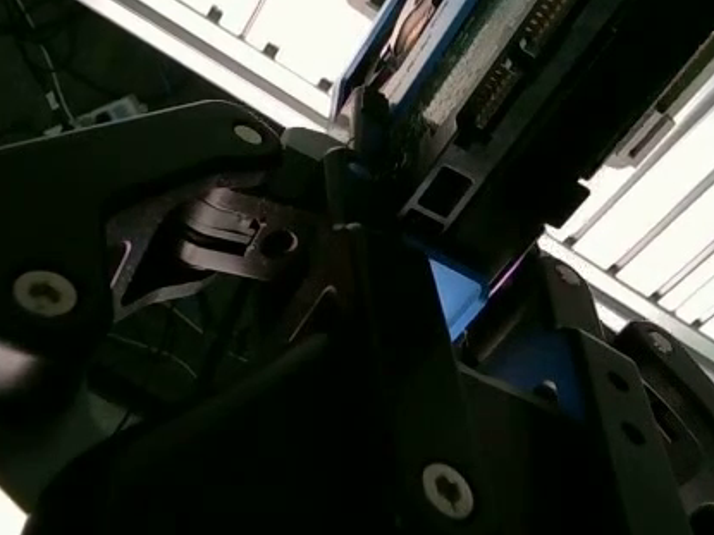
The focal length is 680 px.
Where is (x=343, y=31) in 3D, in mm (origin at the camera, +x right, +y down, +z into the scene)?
(-8, -144, 406)

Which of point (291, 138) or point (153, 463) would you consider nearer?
point (153, 463)

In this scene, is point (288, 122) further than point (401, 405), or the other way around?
point (288, 122)

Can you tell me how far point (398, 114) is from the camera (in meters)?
0.139

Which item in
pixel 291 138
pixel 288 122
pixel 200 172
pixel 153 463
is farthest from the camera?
pixel 288 122

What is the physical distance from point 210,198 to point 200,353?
65.56 inches

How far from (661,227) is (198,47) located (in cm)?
33.0

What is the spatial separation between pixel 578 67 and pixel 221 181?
5.8cm

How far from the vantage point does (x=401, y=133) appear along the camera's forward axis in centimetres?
13.3

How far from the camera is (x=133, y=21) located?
41.4 cm

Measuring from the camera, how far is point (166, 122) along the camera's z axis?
10.3 centimetres

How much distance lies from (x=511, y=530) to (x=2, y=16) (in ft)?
4.928

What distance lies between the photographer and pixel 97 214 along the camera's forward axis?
82 millimetres

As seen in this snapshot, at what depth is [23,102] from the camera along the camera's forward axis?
1394 millimetres

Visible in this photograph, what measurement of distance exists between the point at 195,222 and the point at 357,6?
31.6cm

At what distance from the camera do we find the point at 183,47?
16.57 inches

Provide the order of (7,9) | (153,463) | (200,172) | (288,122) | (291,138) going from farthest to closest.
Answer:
(7,9), (288,122), (291,138), (200,172), (153,463)

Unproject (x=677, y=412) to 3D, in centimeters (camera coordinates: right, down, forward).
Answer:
(5.2, 2.3, 11.1)

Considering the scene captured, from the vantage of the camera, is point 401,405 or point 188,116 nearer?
point 401,405

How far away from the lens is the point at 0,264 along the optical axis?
0.232ft

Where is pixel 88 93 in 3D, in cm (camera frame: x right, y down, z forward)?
(-54.8, -35.5, 136.6)

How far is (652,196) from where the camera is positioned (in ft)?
1.457

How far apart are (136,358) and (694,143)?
1564 millimetres
